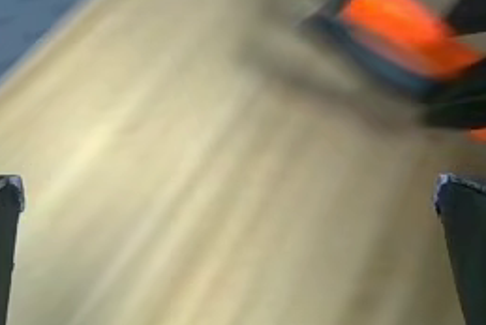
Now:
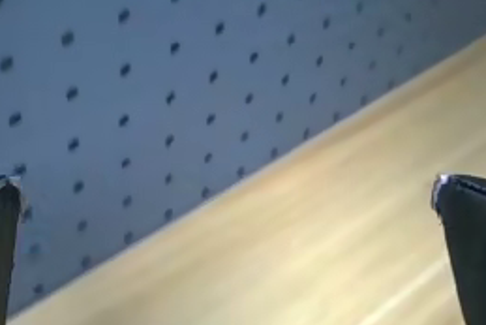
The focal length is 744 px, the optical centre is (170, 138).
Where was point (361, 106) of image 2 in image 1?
[52, 36]
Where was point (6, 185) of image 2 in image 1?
on the gripper
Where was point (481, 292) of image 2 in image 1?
on the gripper
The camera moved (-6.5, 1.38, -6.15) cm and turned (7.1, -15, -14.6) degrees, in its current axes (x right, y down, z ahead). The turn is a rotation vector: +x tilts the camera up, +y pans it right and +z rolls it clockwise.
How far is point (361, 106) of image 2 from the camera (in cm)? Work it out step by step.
Match in image 1: (52, 36)
Lens distortion: small
Corrected for the turn = (52, 36) rotated by (-7.1, 15, 14.6) degrees = (264, 127)
Parallax in x = 264 - 361 = -97 px
Pixels from centre = 264 - 170 = 94 px
Depth = (focal length * move right - pixels from centre * move ahead) / parallax = (744 * (-6.5) - 94 * (-6.15)) / (-97) = (-4836 - (-578.1)) / (-97) = -4257.9 / (-97) = 43.9 cm
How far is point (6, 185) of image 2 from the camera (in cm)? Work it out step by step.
Match in image 1: it moves with the camera, so can't triangulate
Estimated depth: about 10.1 cm
